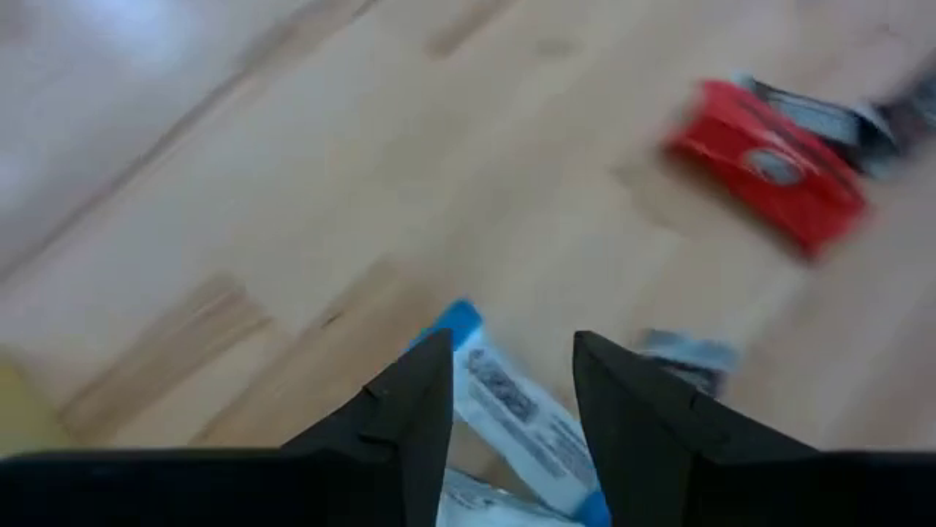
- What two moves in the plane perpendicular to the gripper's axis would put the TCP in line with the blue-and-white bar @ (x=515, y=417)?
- 0.5 cm to the right; 5.0 cm down
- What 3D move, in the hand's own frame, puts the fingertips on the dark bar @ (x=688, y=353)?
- 7.1 cm to the right; 3.6 cm down; 6.0 cm forward
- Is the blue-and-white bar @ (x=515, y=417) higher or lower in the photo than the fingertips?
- lower
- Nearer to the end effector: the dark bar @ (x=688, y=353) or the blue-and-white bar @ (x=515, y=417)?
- the blue-and-white bar
